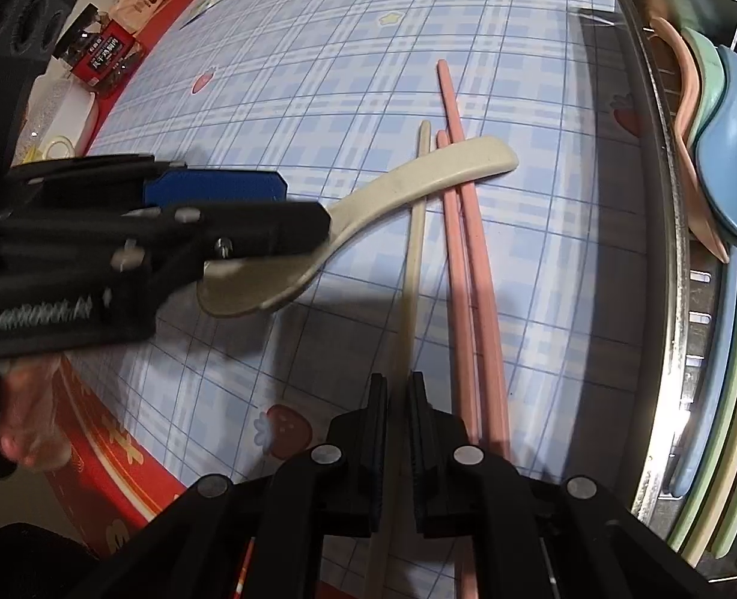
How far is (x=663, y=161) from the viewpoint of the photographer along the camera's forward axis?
77 mm

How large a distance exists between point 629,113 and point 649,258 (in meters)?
0.07

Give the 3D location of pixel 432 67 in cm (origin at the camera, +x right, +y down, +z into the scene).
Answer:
(3.2, -12.3, 16.6)

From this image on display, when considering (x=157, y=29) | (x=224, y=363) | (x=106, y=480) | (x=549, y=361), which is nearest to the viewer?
(x=549, y=361)

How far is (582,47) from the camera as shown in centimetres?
13.5

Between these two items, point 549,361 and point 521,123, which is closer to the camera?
point 549,361

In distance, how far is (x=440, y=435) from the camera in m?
0.09

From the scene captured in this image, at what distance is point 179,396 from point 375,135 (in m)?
0.17

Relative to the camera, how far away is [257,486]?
76 mm

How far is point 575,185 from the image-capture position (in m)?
0.12

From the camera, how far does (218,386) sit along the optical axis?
16.8 cm

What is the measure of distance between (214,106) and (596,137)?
0.26 meters

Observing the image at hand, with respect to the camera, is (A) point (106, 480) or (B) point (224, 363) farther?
(A) point (106, 480)

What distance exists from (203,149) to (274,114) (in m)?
0.06

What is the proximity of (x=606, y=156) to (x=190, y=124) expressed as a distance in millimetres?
282

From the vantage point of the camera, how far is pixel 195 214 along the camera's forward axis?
0.296 ft

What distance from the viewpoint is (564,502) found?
6.0cm

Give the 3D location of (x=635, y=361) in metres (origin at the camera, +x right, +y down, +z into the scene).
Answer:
(0.091, 0.022, 0.102)

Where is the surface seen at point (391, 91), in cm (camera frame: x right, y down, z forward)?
(1.1, -10.8, 17.1)

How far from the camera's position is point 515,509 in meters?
0.06

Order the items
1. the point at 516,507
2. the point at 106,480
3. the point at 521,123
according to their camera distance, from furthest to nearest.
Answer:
the point at 106,480 → the point at 521,123 → the point at 516,507

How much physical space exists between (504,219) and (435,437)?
0.09m

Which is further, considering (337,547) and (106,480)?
(106,480)
